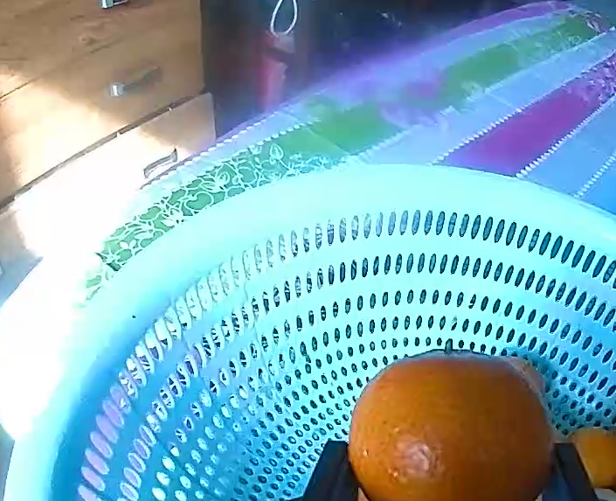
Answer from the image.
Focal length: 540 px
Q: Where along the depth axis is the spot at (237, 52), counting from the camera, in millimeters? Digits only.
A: 1236
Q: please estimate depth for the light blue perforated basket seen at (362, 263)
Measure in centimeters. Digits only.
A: 27.3
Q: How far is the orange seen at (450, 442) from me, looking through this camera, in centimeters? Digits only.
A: 8.8
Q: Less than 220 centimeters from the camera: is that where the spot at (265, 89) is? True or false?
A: True.
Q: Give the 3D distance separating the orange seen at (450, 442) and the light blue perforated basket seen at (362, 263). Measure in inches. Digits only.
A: 7.4
